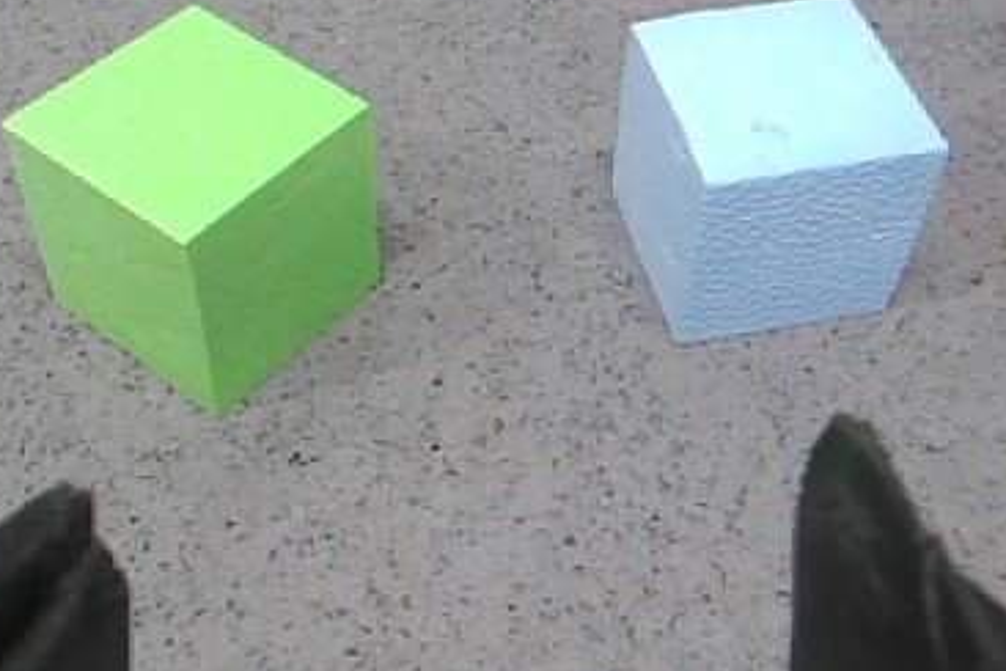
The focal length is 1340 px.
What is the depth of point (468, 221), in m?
0.377
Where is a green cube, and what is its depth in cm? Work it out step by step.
Location: (196, 171)
Opposite edges: (96, 65), (321, 329)
Size in pixels = √((321 - 96)² + (329 - 65)²) = 347 px
Actual size ≈ 8.3 cm
Distance from the camera = focal length · actual size / size in pixels = 1340 · 8.3 / 347 = 32.1 cm
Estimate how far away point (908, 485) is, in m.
0.322
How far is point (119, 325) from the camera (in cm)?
33.4
